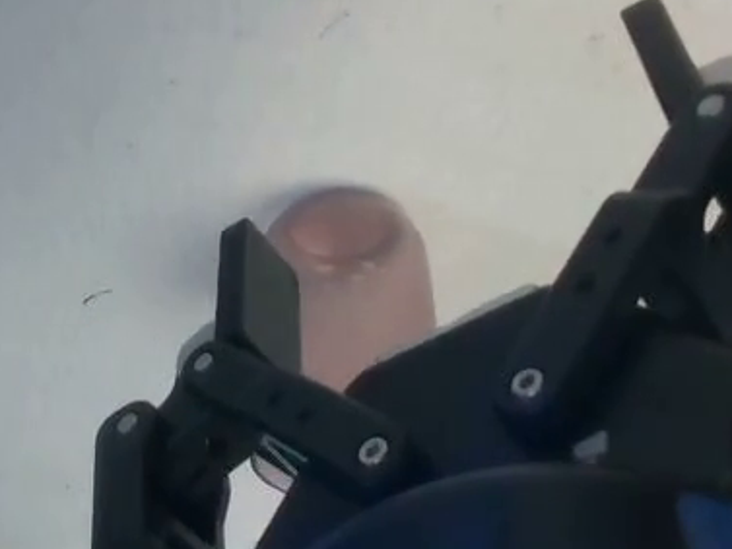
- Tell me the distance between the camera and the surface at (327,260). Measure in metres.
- 0.427 metres
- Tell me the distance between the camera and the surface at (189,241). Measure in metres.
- 0.451 metres
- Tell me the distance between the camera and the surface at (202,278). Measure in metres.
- 0.472 metres
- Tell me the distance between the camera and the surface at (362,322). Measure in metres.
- 0.395 metres
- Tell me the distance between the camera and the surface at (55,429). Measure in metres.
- 0.568 metres
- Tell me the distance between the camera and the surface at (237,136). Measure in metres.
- 0.404 metres
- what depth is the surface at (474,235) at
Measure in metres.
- 0.459 metres
